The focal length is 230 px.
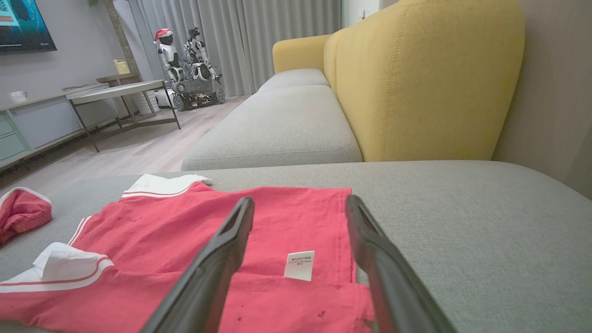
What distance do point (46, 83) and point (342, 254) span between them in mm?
3214

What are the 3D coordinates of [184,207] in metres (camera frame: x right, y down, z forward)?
(-0.162, 0.033, 0.328)

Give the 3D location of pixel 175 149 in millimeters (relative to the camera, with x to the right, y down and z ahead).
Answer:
(-944, -275, 1770)

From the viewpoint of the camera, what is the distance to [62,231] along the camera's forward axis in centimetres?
35.7

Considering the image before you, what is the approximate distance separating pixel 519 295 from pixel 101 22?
4.111 metres

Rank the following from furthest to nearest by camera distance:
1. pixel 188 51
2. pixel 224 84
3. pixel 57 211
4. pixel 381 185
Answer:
1. pixel 224 84
2. pixel 188 51
3. pixel 57 211
4. pixel 381 185

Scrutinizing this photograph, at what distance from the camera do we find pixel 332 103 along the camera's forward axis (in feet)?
3.470

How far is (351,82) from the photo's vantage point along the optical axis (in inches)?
33.36

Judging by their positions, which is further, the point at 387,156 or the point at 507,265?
the point at 387,156

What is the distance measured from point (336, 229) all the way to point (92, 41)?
3.713 meters

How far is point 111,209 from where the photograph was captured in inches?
14.21

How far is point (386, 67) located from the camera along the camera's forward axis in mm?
506

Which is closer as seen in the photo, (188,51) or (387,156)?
(387,156)

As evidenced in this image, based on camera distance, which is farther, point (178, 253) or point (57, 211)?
point (57, 211)

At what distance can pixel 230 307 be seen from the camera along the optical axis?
0.677ft

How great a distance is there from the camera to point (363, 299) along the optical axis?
0.643 feet

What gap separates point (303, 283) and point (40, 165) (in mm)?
2724

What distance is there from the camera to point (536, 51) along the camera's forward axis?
1.445 ft

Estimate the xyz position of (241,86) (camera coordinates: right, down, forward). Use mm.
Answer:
(-880, -1570, 3616)

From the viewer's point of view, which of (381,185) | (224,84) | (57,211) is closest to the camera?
(381,185)

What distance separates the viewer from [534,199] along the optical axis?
1.039 ft

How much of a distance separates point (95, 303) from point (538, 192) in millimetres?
598

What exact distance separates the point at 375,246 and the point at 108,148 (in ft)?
8.495
